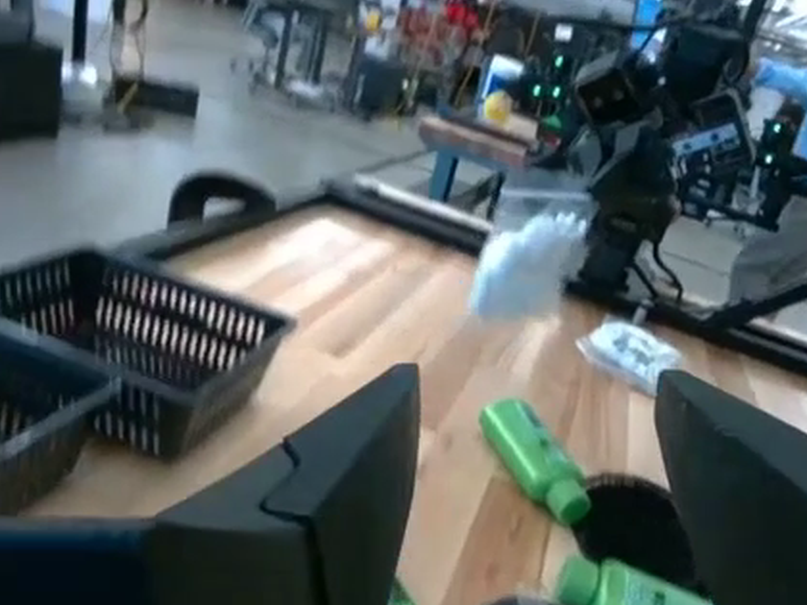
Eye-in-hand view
Query: Seen through the front of a slide of this image, which side holds the green bottle @ x=544, y=471, right or left?
Result: right
Query: If this photo were cropped to just its left half, would most of the black basket @ x=177, y=338 survive the crop?
Result: yes
